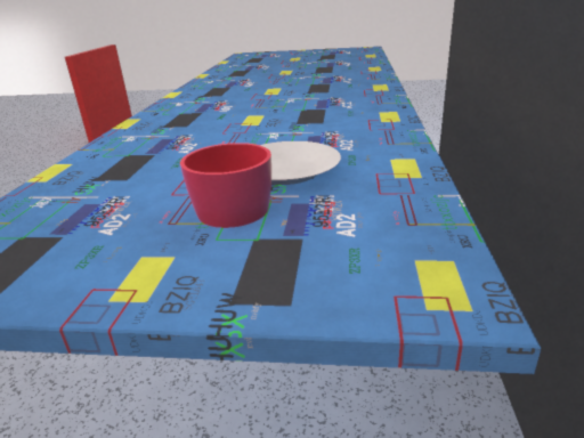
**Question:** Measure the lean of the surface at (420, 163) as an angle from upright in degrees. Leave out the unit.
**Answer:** 90

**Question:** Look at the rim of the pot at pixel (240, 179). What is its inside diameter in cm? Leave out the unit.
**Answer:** 9.7

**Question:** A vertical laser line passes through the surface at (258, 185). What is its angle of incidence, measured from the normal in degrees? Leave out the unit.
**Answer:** 85

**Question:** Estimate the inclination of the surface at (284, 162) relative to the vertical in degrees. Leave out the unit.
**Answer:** 88

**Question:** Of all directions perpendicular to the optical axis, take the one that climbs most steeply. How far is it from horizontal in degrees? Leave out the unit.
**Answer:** 62

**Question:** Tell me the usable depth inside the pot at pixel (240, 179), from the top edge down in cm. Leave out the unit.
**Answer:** 6.6

